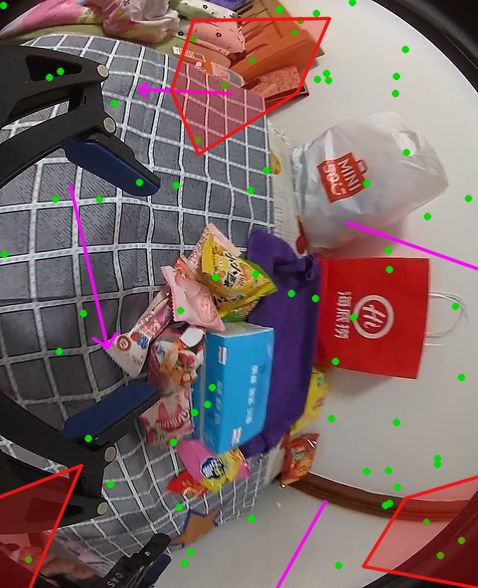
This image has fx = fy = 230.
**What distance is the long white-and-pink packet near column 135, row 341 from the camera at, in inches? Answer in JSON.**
{"answer_in": 6.9}

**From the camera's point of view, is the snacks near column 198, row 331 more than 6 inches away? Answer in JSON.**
{"answer": true}

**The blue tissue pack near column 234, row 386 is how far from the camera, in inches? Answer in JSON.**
{"answer_in": 8.8}

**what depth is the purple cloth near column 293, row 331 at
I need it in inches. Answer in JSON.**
{"answer_in": 16.6}

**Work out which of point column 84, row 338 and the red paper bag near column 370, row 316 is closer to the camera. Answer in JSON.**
{"answer": "point column 84, row 338"}

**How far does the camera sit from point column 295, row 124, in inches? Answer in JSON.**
{"answer_in": 21.6}

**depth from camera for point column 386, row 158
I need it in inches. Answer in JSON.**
{"answer_in": 10.3}

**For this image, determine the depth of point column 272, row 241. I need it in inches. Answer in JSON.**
{"answer_in": 12.1}

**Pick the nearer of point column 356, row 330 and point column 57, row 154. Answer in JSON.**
{"answer": "point column 57, row 154"}

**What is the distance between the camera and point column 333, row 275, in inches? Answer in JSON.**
{"answer_in": 16.6}

